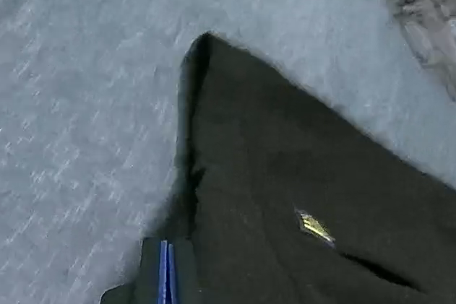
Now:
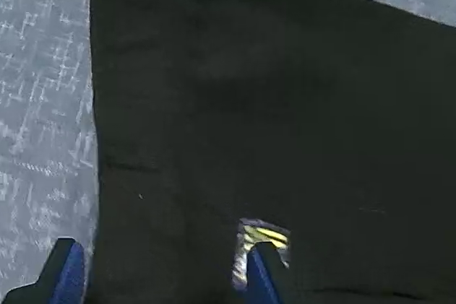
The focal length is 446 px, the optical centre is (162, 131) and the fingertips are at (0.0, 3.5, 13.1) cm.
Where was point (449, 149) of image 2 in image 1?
[392, 248]
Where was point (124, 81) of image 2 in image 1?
[208, 144]
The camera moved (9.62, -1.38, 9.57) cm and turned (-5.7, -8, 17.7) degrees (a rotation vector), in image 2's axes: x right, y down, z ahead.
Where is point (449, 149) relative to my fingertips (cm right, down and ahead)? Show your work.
Same point in image 1: (392, 248)
Lens distortion: too large to triangulate
Depth by eye: about 23.5 cm
Right of the camera: about 17.8 cm
Down from the camera: about 1.1 cm
Offset = (right, down, depth) - fingertips = (17.8, 1.1, 23.5) - (0.0, 3.5, 13.1) = (17.8, -2.4, 10.4) cm
Would the fingertips close on that exact spot? no
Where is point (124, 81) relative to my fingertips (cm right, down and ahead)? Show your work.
Same point in image 1: (208, 144)
Lens distortion: small
Without the rotation = (208, 144) rotated by (5.7, 8, -17.7) degrees = (267, 75)
Shift in x = 267 - 124 = 143 px
Pixels from centre = 267 - 162 = 105 px
Depth = (focal length * move right - pixels from centre * move ahead) / shift = (446 * 9.62 - 105 * 9.57) / 143 = (4290.52 - 1004.85) / 143 = 3285.67 / 143 = 23.0 cm
Right of the camera = (x - centre x) * depth / focal length = (124 - 162) * 23.0 / 446 = -2.0 cm
Down from the camera = (y - centre y) * depth / focal length = (81 - 131) * 23.0 / 446 = -2.6 cm
Offset = (right, down, depth) - fingertips = (-2.0, -2.6, 23.0) - (0.0, 3.5, 13.1) = (-2.0, -6.1, 9.9) cm
Would the fingertips close on that exact spot? no
